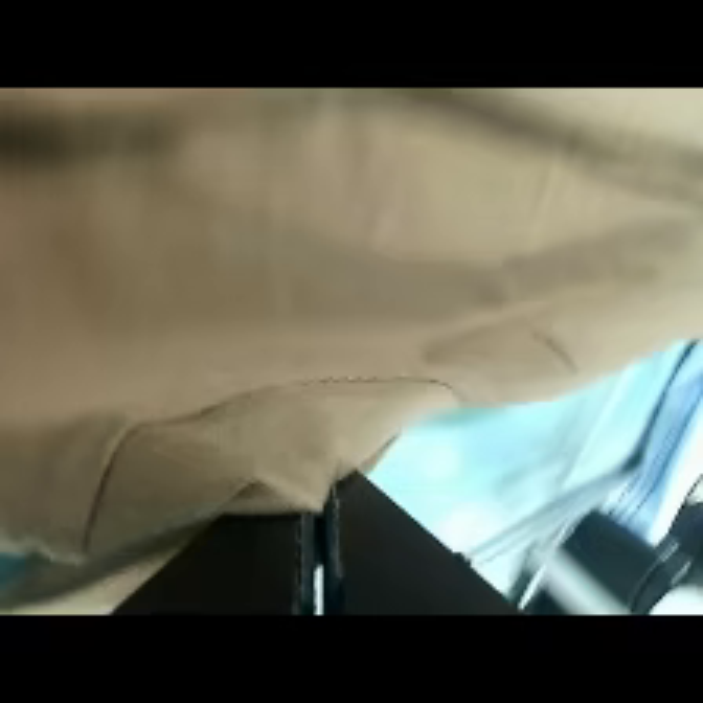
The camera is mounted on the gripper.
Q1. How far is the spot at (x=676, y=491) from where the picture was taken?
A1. Roughly 0.915 metres.

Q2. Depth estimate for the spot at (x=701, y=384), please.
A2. Roughly 0.824 metres.

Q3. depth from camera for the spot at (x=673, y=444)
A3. Roughly 0.860 metres.

